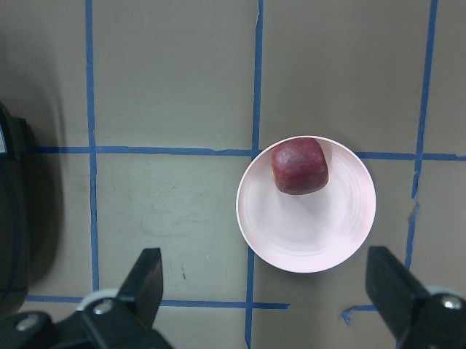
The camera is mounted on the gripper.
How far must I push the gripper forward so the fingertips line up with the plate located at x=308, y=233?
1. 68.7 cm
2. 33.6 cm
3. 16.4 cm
2. 33.6 cm
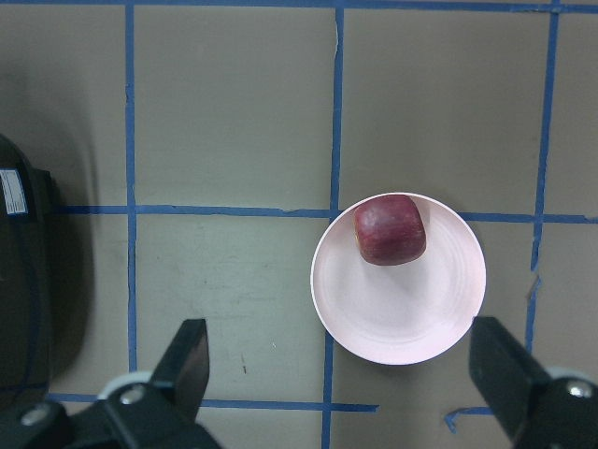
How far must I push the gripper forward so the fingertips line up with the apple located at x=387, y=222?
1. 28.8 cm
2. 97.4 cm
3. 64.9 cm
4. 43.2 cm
1. 28.8 cm
